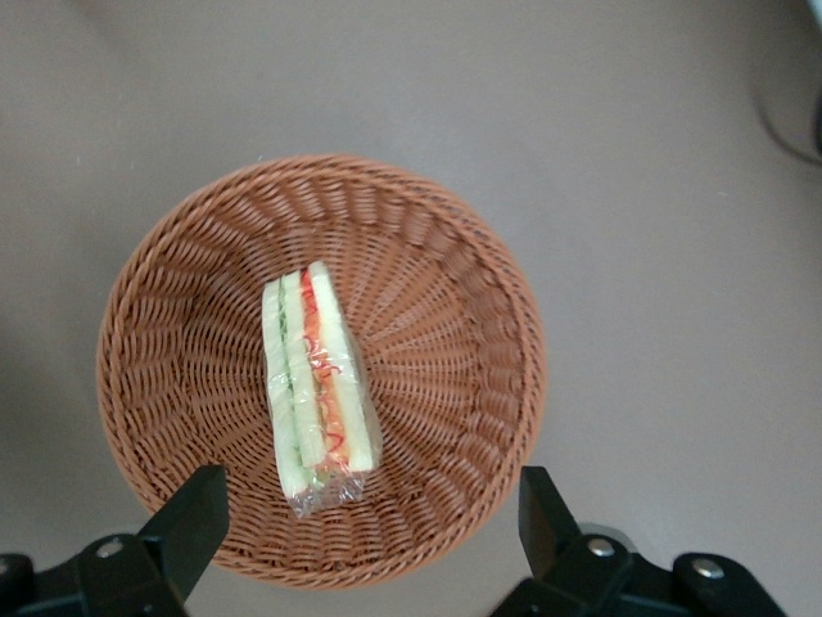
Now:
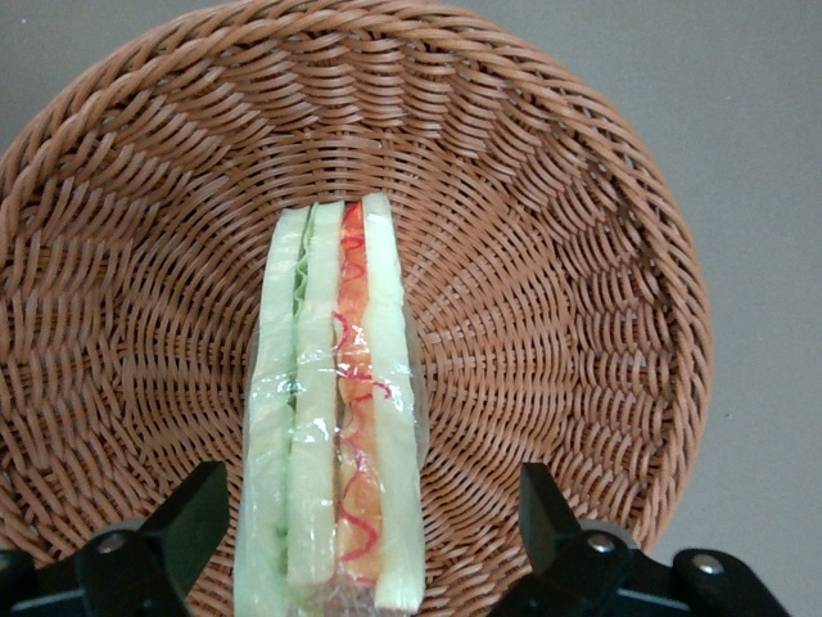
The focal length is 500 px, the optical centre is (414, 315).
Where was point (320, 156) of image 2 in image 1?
[280, 246]
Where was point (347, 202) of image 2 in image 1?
[301, 269]
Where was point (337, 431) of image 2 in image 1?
[315, 394]
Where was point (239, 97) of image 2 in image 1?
[226, 226]
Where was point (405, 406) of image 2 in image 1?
[349, 374]
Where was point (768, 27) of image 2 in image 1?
[537, 97]
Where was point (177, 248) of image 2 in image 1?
[209, 321]
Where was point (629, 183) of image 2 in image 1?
[454, 223]
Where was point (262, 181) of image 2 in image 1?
[249, 269]
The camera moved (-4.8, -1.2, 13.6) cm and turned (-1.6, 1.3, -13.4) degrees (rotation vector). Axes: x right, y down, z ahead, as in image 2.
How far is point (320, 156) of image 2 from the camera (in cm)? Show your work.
Same point in image 1: (280, 246)
Lens distortion: small
Without the rotation = (280, 246) rotated by (1.6, -1.3, 13.4) degrees = (289, 200)
Shift in y = 200 − 156 = 44 px
Pixels from centre = 200 − 315 = -115 px
Depth = (focal length × move down − pixels from centre × move ahead) / shift = (500 × (-1.2) − (-115) × 13.6) / 44 = (-600 − (-1564)) / 44 = 964 / 44 = 21.9 cm
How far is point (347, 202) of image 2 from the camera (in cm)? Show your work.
Same point in image 1: (301, 269)
Lens distortion: small
Without the rotation = (301, 269) rotated by (1.6, -1.3, 13.4) degrees = (304, 228)
Shift in x = 304 − 347 = -43 px
Pixels from centre = 304 − 414 = -110 px
Depth = (focal length × move right − pixels from centre × move ahead) / shift = (500 × (-4.8) − (-110) × 13.6) / (-43) = (-2400 − (-1496)) / (-43) = -904 / (-43) = 21.0 cm
